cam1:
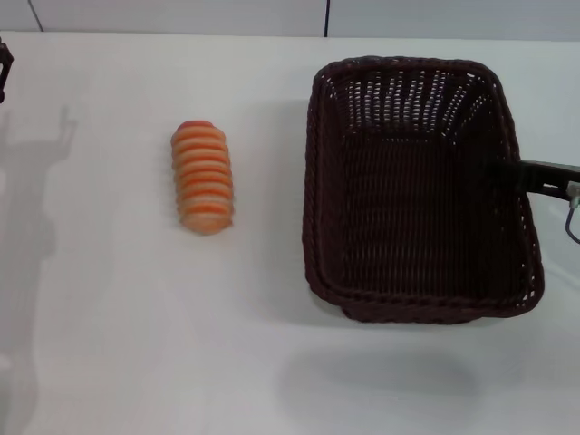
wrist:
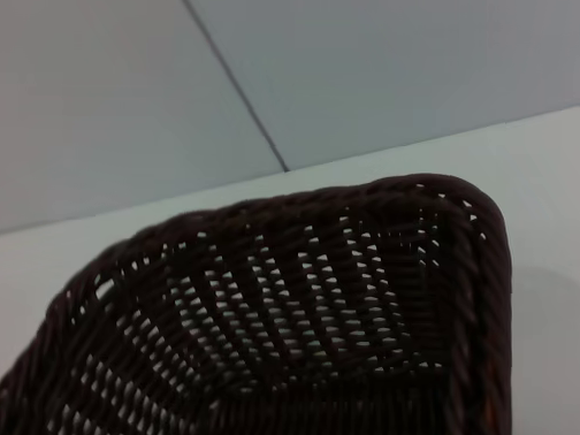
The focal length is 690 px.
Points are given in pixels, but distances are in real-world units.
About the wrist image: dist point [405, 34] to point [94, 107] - 9.0 in
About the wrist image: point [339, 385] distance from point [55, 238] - 12.5 in
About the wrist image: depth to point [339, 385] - 14.6 in
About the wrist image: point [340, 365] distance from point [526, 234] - 5.2 in
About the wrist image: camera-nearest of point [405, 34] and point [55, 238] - point [405, 34]
